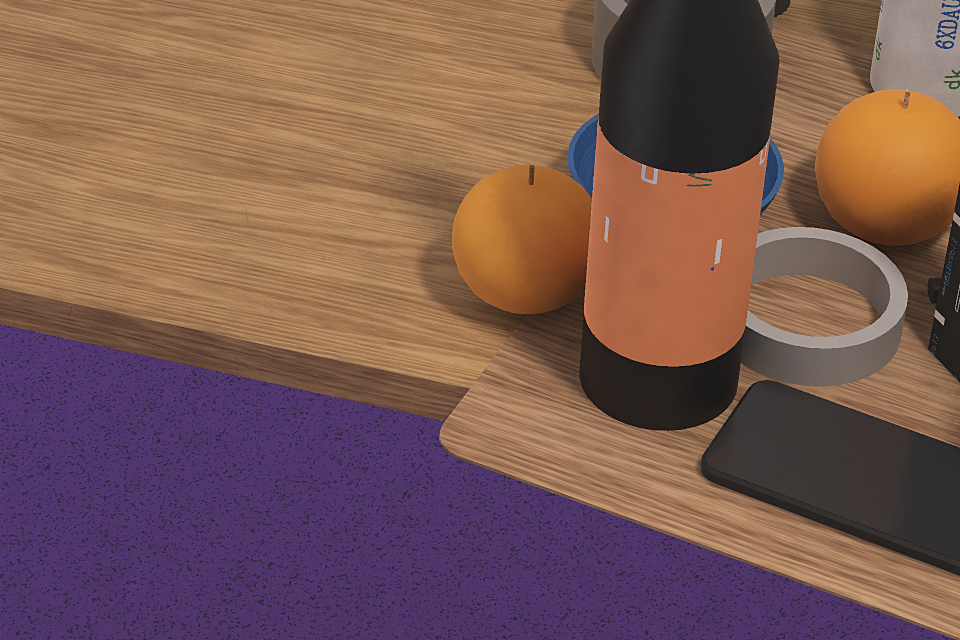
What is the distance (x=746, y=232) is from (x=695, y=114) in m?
0.08

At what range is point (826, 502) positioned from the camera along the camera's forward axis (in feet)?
3.78

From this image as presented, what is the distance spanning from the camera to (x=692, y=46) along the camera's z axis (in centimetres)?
107.0

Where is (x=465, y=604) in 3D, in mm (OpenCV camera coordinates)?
(-13, 254, 2290)

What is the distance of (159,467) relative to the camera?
241.3 cm

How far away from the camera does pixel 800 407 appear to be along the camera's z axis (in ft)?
3.94

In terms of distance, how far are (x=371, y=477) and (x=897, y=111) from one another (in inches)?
47.54

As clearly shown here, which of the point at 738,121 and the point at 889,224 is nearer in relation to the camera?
the point at 738,121

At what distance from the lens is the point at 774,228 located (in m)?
1.32

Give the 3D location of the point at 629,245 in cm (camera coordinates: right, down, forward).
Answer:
(6.6, -3.3, 113.5)

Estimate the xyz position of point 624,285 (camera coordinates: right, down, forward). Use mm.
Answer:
(65, -15, 1151)

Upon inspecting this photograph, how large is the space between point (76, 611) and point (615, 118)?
4.213ft

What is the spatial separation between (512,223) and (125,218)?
0.718ft

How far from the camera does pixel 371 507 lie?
2381mm

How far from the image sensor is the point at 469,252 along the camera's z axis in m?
1.23

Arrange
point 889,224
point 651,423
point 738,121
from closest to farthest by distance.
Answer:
point 738,121 → point 651,423 → point 889,224

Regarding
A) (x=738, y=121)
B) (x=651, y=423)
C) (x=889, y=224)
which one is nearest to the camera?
(x=738, y=121)

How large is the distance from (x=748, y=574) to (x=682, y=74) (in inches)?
51.54

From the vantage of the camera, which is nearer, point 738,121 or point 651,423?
point 738,121

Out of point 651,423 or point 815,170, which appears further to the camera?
point 815,170

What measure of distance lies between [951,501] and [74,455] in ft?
4.59

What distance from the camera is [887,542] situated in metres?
1.14

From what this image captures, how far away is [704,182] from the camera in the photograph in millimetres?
1104
